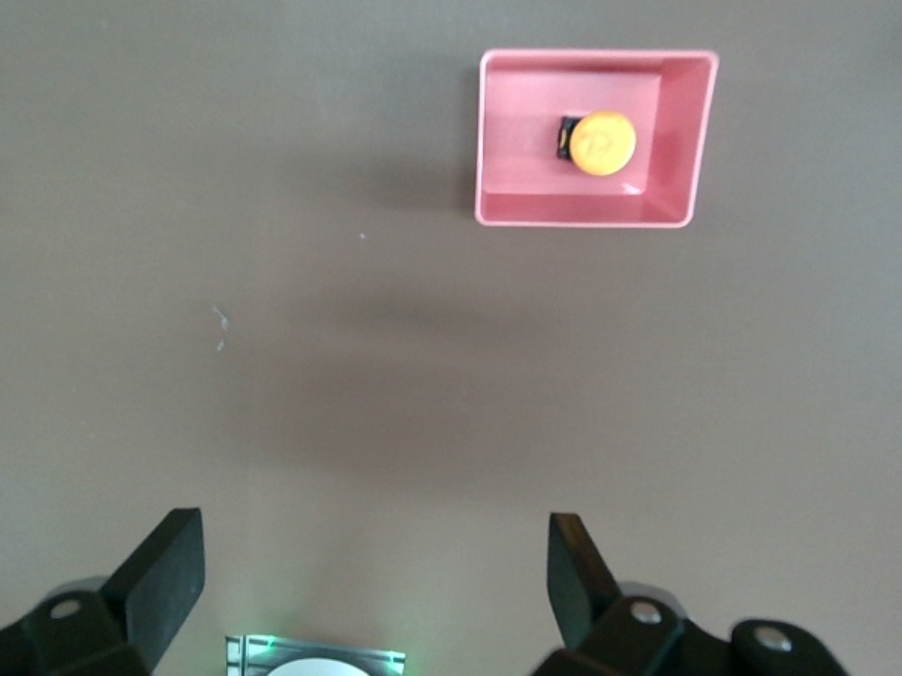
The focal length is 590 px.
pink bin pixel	(585, 208)
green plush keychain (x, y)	Not found.
